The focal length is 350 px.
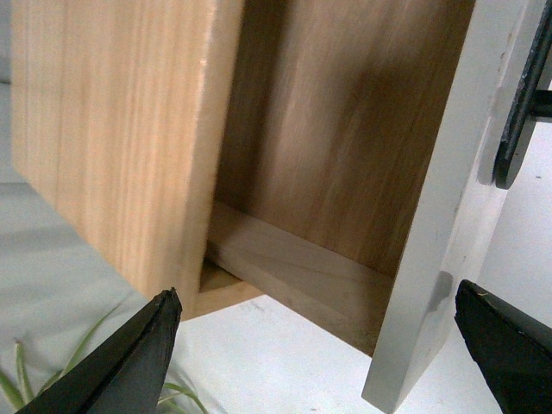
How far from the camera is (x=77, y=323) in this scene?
17.03 inches

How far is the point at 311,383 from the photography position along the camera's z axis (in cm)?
34.7

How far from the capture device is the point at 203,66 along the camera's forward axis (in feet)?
0.343

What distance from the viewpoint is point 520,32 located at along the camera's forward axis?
7.4 centimetres

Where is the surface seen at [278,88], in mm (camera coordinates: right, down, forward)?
(1, -68, 190)

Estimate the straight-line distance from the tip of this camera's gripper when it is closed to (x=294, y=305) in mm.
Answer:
31

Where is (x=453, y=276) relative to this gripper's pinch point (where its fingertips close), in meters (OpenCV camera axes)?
(0.044, -0.002, 0.001)

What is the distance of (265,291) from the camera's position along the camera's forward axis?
0.138 m

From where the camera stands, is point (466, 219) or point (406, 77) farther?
point (406, 77)

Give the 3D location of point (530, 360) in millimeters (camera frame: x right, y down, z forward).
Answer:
(55, 33, 74)

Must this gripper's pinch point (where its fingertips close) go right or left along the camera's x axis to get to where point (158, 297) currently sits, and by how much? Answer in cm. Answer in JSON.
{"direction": "left", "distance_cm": 4.0}

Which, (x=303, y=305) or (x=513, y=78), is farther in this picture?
(x=303, y=305)

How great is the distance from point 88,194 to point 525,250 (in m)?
0.263

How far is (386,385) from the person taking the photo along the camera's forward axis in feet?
0.316

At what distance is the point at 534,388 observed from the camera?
2.91 inches

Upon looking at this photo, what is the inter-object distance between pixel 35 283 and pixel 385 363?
0.415 m

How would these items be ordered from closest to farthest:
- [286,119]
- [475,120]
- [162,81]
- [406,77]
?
1. [475,120]
2. [162,81]
3. [406,77]
4. [286,119]

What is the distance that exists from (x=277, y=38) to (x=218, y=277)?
13.1 cm

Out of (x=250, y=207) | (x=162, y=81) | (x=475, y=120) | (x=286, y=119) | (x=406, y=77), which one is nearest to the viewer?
(x=475, y=120)

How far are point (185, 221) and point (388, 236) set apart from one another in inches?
3.65

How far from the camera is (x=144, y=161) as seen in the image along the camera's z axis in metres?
0.132

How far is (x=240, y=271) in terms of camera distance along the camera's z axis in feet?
0.479

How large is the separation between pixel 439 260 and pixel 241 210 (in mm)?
146

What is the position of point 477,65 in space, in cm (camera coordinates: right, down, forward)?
(4.5, -3.3, 7.6)

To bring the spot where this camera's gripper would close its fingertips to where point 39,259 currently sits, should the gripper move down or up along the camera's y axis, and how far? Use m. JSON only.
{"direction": "down", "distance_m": 0.031}

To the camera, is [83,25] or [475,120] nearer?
[475,120]

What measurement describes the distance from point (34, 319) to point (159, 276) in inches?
14.40
